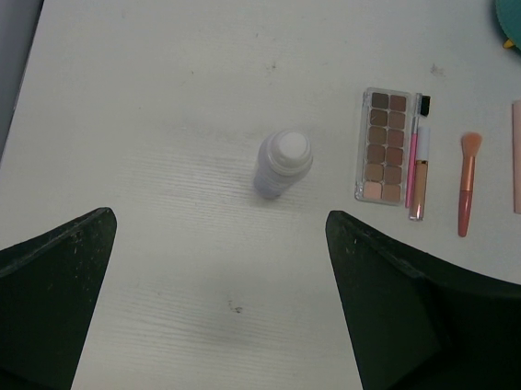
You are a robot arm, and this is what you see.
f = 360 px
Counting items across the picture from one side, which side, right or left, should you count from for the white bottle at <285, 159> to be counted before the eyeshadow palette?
left
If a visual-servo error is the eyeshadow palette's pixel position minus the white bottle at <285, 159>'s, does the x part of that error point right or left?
right
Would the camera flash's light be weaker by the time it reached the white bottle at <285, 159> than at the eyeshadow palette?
no
